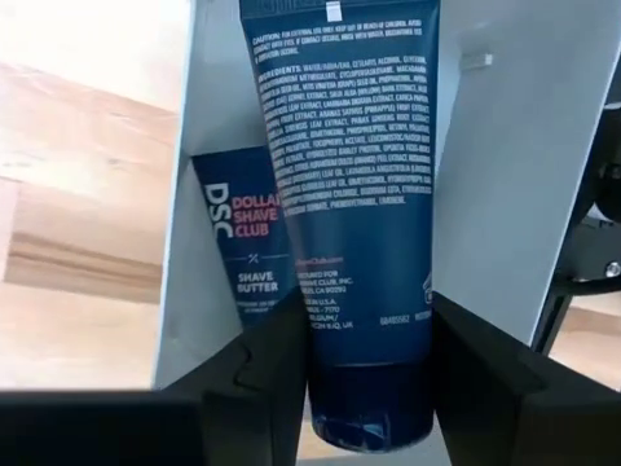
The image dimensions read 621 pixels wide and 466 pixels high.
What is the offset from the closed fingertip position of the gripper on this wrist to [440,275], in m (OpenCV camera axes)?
(0.047, 0.001, 0.087)

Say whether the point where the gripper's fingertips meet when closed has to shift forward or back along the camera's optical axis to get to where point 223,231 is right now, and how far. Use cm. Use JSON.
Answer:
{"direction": "forward", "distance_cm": 7.8}

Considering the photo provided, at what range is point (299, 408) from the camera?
0.089m

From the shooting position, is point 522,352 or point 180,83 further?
point 180,83

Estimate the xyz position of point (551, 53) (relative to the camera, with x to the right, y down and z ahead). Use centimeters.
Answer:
(9.4, -7.0, 15.9)

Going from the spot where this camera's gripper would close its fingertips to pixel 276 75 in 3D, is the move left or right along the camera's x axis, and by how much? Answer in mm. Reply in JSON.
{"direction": "left", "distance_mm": 21}

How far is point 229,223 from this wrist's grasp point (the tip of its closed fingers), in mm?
94

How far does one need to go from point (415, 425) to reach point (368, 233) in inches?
1.65

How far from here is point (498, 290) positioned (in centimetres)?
16.6

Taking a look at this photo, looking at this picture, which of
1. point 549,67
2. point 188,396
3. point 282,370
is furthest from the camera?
point 549,67

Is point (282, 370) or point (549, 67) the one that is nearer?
point (282, 370)

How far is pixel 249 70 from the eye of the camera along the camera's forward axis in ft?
0.607

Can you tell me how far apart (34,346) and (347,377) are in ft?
0.557

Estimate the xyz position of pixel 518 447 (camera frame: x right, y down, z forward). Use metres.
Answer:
(0.030, 0.031, 0.059)

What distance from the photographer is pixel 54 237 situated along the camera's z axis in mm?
181

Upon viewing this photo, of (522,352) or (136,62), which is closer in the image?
(522,352)

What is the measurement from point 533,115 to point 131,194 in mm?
171

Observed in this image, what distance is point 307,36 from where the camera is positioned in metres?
0.074

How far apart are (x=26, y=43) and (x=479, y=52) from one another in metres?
0.190

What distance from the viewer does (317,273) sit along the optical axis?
0.082 m

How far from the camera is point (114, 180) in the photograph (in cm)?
18.2

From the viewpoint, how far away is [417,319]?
8.3 centimetres

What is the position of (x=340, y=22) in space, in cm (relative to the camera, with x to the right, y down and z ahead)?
(0.5, -3.7, 7.3)

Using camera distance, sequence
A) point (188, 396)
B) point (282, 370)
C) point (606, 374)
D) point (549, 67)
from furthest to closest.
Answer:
point (606, 374), point (549, 67), point (282, 370), point (188, 396)

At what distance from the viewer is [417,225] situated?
0.080 m

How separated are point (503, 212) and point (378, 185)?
0.117 m

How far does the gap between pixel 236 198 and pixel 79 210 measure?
6.6 centimetres
